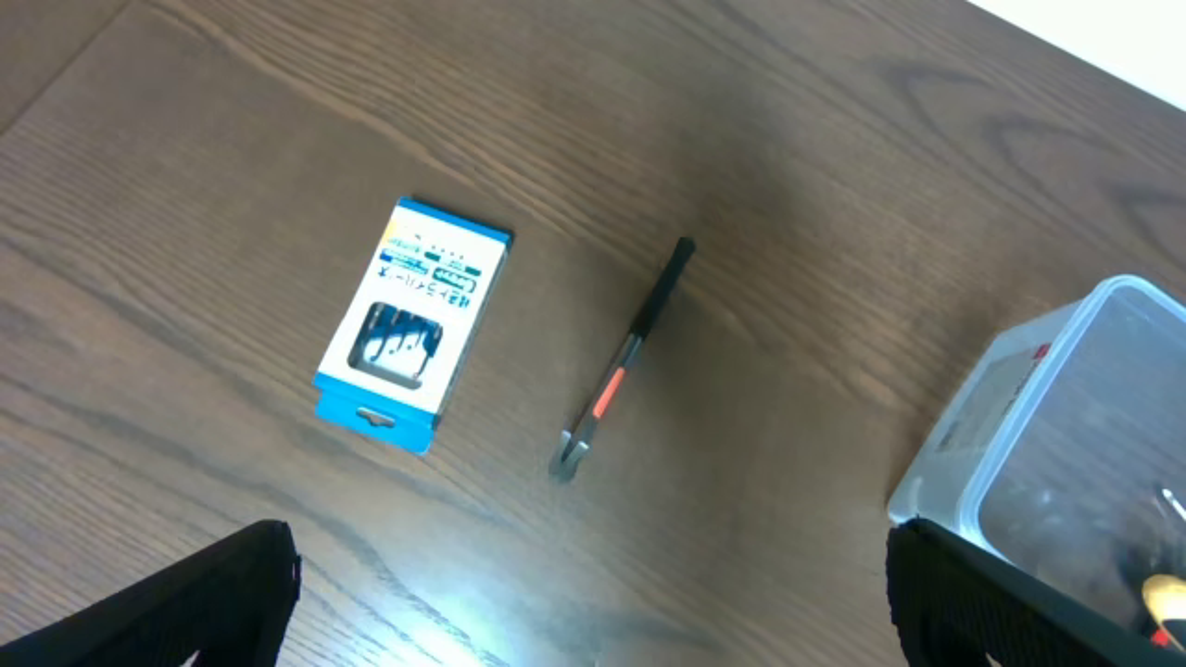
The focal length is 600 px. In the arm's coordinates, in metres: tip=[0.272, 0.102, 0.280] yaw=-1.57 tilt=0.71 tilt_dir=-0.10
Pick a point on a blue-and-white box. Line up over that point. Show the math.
Blue-and-white box: at (390, 369)
Going straight down, the gripper lands at: (552, 502)
Error right in the picture: about -0.102 m
Error up in the picture: about 0.079 m
Picture right, in the arm's axes = (cos(yaw), sin(yaw)) = (cos(-1.57), sin(-1.57)) = (0.001, -1.000)
Picture up, in the arm's axes = (-sin(yaw), cos(yaw)) = (1.000, 0.001)
Move = error right * picture right + error up * picture up = -0.102 * (0.001, -1.000) + 0.079 * (1.000, 0.001) = (0.079, 0.102) m
New position = tip + move = (0.272, 0.102) + (0.079, 0.102) = (0.351, 0.204) m
Length of the move = sqrt(0.079^2 + 0.102^2) = 0.129 m
Already lined up (within 0.02 m)? 0.129 >= 0.02, so no
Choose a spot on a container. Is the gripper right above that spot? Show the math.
Container: at (1047, 469)
Going straight down, the gripper lands at: (552, 502)
Error right in the picture: about 0.336 m
Error up in the picture: about 0.022 m
Picture right, in the arm's axes = (cos(yaw), sin(yaw)) = (cos(-1.57), sin(-1.57)) = (0.001, -1.000)
Picture up, in the arm's axes = (-sin(yaw), cos(yaw)) = (1.000, 0.001)
Move = error right * picture right + error up * picture up = 0.336 * (0.001, -1.000) + 0.022 * (1.000, 0.001) = (0.022, -0.336) m
New position = tip + move = (0.272, 0.102) + (0.022, -0.336) = (0.294, -0.234) m
Length of the move = sqrt(0.022^2 + (-0.336)^2) = 0.337 m
Lined up (within 0.02 m)? 0.337 >= 0.02, so no
